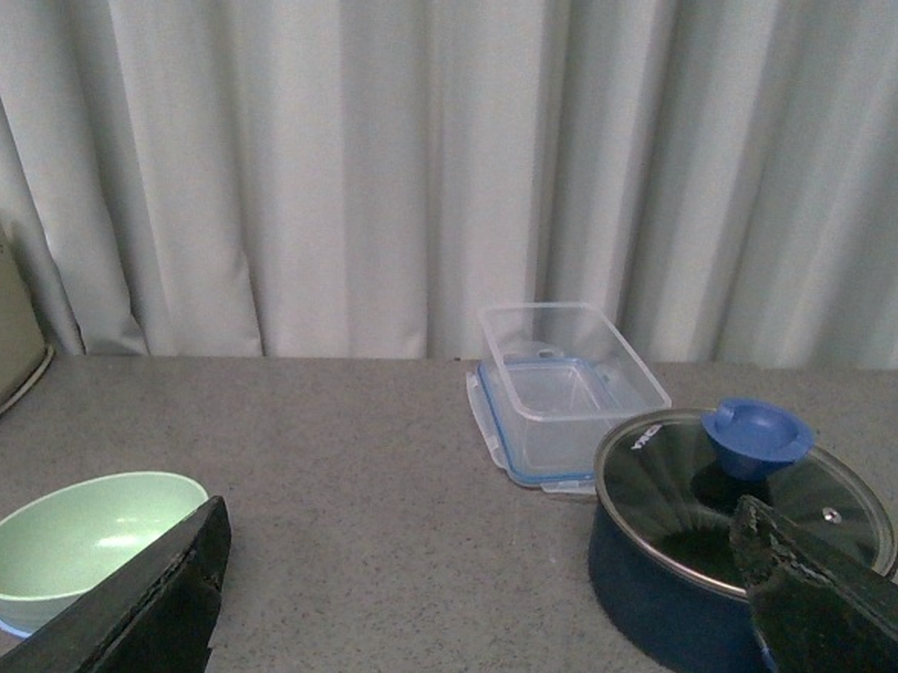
### In the wrist cam, what up/down offset separates the end effector's pointing axis from the green bowl at (75, 536)?
Jog 9.3 inches down.

### Where does the blue bowl at (2, 620) lie vertically with respect to the gripper's line of approach, according to the wrist camera?
A correction of 8.3 inches down.

### After going 3 inches forward, am I still short of the blue bowl at (2, 620)? Yes or no?
yes

### Camera view: the green bowl at (75, 536) left or right of the gripper?
Confirmed: left.

### The green bowl at (75, 536): how far in front of the fingers, along the direction the hand points?
9.0 inches from the fingertips.

